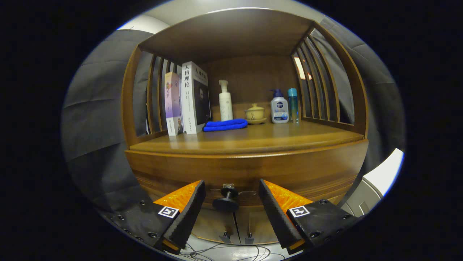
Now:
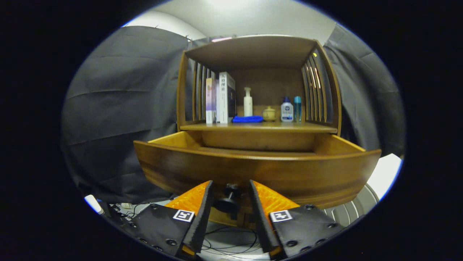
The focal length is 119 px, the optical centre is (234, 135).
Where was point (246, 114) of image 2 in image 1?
[223, 116]
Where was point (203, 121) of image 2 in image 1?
[164, 133]
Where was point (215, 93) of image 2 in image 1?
[178, 92]
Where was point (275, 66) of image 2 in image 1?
[259, 53]
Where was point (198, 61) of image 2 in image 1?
[157, 53]
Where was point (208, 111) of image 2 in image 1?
[169, 119]
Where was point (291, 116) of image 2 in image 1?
[285, 116]
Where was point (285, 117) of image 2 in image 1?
[278, 117]
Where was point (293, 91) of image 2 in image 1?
[284, 82]
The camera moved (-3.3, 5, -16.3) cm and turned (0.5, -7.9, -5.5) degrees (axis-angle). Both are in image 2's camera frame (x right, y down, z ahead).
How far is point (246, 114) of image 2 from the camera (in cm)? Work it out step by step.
Match in image 1: (223, 116)
Lens distortion: small
Without the rotation = (223, 116) rotated by (-0.5, 7.9, 5.5) degrees = (241, 117)
Disparity in x = 241 − 246 = -5 px, too small to triangulate
Depth by eye ≈ 57.1 cm
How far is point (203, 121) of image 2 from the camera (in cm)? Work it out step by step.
Match in image 1: (164, 133)
Lens distortion: too large to triangulate
Depth by eye ≈ 56.2 cm
